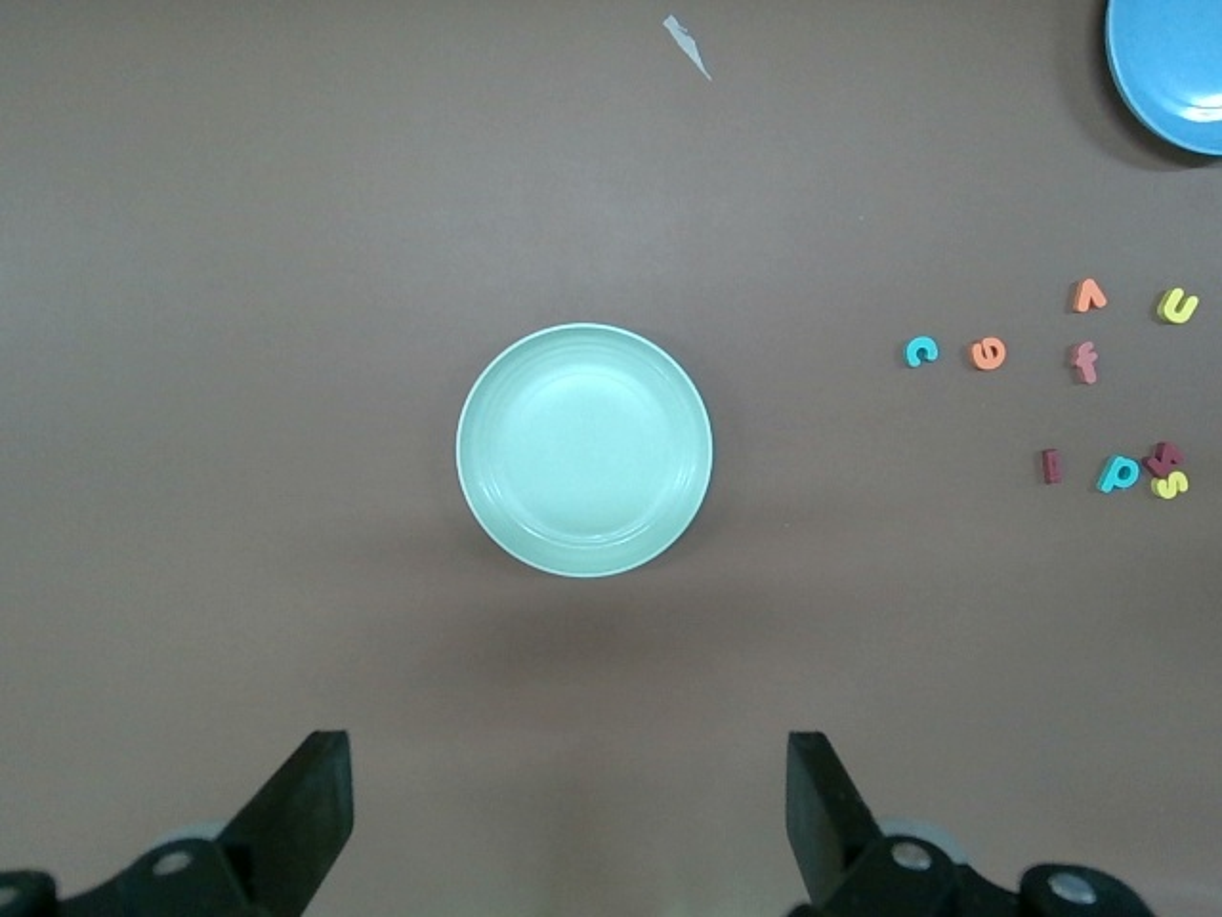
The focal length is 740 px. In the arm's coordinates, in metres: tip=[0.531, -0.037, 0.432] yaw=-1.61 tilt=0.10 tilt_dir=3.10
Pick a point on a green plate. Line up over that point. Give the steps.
Green plate: at (583, 425)
Going straight down, the gripper lands at: (603, 444)
Error right in the image ≈ -0.017 m
Error up in the image ≈ 0.015 m
Image right, in the arm's axes = (cos(yaw), sin(yaw)) = (cos(-1.61), sin(-1.61)) = (-0.039, -0.999)
Image up, in the arm's axes = (-sin(yaw), cos(yaw)) = (0.999, -0.039)
Move = error right × image right + error up × image up = -0.017 × (-0.039, -0.999) + 0.015 × (0.999, -0.039) = (0.016, 0.016) m
Goal = tip + move = (0.531, -0.037) + (0.016, 0.016) = (0.547, -0.021) m
Distance to move = √(0.016² + 0.016²) = 0.023 m
Lined up already (within 0.02 m)? 0.023 ≥ 0.02, so no
